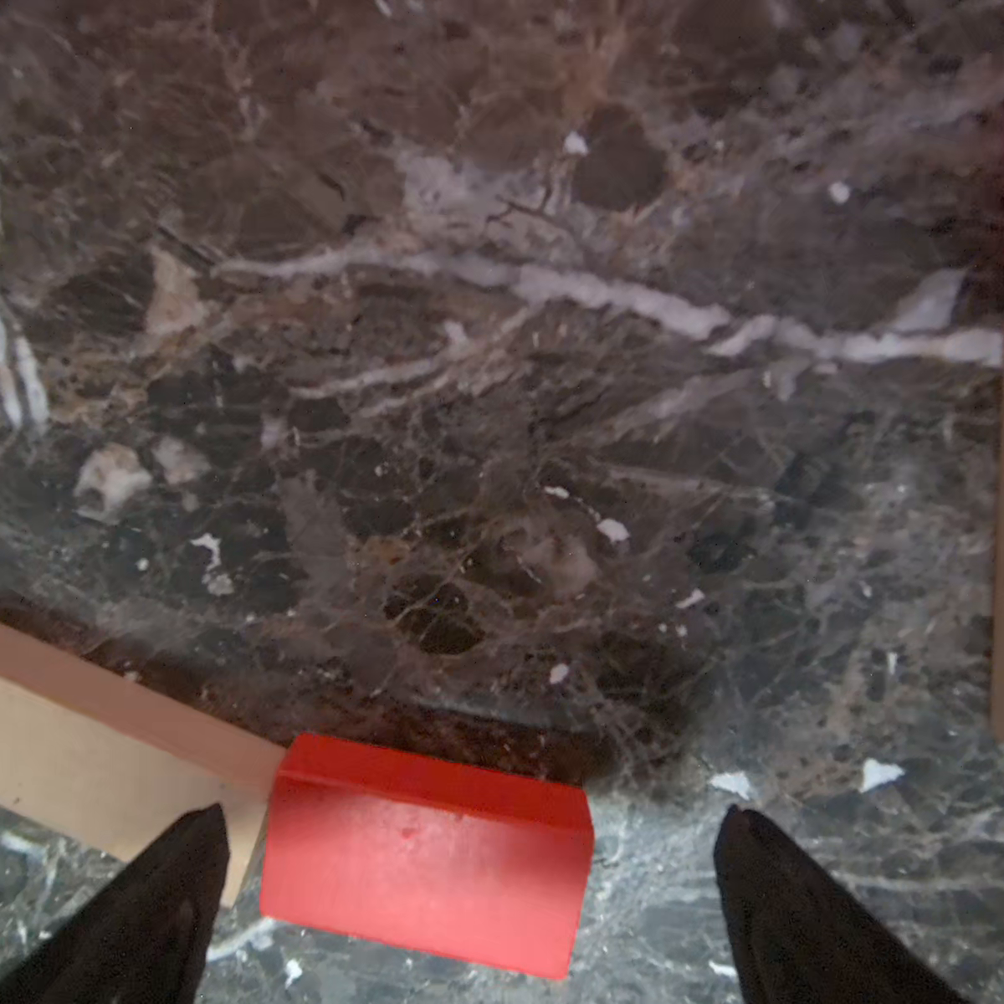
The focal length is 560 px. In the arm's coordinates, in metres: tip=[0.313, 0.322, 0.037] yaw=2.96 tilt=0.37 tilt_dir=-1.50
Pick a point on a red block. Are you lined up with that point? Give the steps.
Red block: pixel (420, 852)
Where the gripper would land: (474, 806)
Error right in the image ~ -0.010 m
Error up in the image ~ -0.009 m
Image right, in the arm's axes = (cos(yaw), sin(yaw)) = (cos(2.96), sin(2.96)) = (-0.984, 0.181)
Image up, in the arm's axes = (-sin(yaw), cos(yaw)) = (-0.181, -0.984)
Move = error right * image right + error up * image up = -0.010 * (-0.984, 0.181) + (-0.009) * (-0.181, -0.984) = (0.011, 0.007) m
Goal = tip + move = (0.313, 0.322) + (0.011, 0.007) = (0.324, 0.329) m
Distance to move = sqrt(0.011**2 + 0.007**2) = 0.013 m
Lined up (within 0.02 m)? 0.013 < 0.02, so yes
